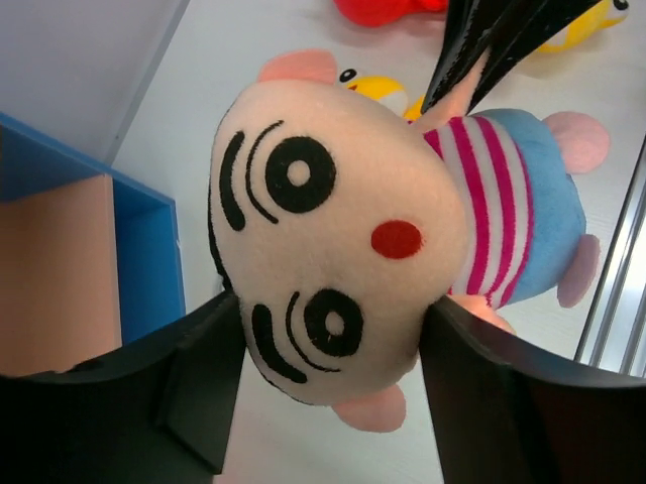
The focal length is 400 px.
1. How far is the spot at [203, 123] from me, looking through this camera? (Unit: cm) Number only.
60.7
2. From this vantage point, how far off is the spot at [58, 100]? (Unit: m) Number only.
0.544
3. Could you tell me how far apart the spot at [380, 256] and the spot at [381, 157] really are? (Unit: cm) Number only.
2.8
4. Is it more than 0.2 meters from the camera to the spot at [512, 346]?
no
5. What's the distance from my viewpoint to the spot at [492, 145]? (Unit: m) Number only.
0.151
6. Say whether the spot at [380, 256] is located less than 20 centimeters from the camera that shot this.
yes
